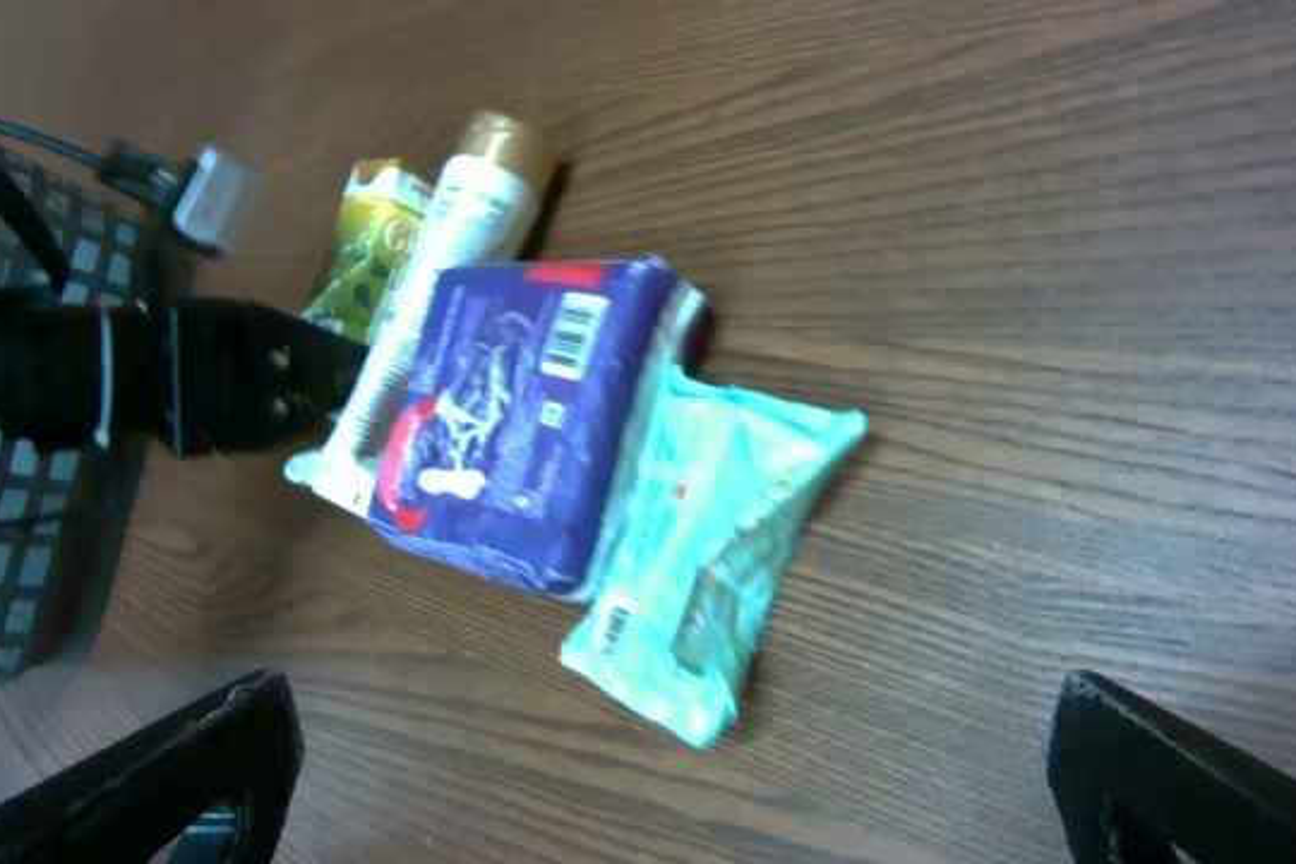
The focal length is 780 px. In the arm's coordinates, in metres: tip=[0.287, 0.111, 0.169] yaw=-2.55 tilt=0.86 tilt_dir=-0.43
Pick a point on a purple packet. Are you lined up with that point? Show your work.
Purple packet: at (550, 337)
Going straight down, the gripper lands at: (968, 673)
Error right in the image ≈ -0.128 m
Error up in the image ≈ 0.118 m
Image right, in the arm's axes = (cos(yaw), sin(yaw)) = (cos(-2.55), sin(-2.55)) = (-0.830, -0.558)
Image up, in the arm's axes = (-sin(yaw), cos(yaw)) = (0.558, -0.830)
Move = error right · image right + error up · image up = -0.128 · (-0.830, -0.558) + 0.118 · (0.558, -0.830) = (0.172, -0.027) m
New position = tip + move = (0.287, 0.111) + (0.172, -0.027) = (0.459, 0.084) m
Length of the move = √(0.172² + (-0.027)²) = 0.174 m
Lined up (within 0.02 m)? 0.174 ≥ 0.02, so no
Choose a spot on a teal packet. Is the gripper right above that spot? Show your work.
Teal packet: at (742, 452)
Going straight down, the gripper lands at: (968, 673)
Error right in the image ≈ -0.066 m
Error up in the image ≈ 0.074 m
Image right, in the arm's axes = (cos(yaw), sin(yaw)) = (cos(-2.55), sin(-2.55)) = (-0.830, -0.558)
Image up, in the arm's axes = (-sin(yaw), cos(yaw)) = (0.558, -0.830)
Move = error right · image right + error up · image up = -0.066 · (-0.830, -0.558) + 0.074 · (0.558, -0.830) = (0.096, -0.025) m
New position = tip + move = (0.287, 0.111) + (0.096, -0.025) = (0.383, 0.086) m
Length of the move = √(0.096² + (-0.025)²) = 0.099 m
Lined up (within 0.02 m)? 0.099 ≥ 0.02, so no
